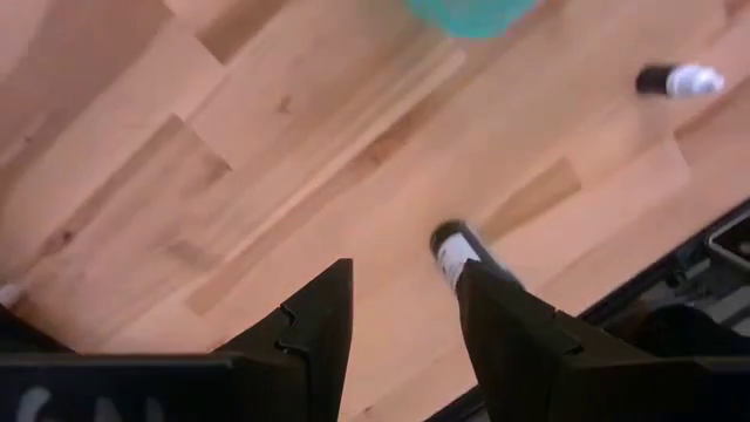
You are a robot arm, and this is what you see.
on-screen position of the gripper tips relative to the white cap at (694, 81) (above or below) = below
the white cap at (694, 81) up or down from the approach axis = up
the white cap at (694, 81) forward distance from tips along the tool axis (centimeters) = 12.3
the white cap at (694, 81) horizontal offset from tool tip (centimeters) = 16.3 to the right
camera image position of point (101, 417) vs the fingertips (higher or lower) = lower
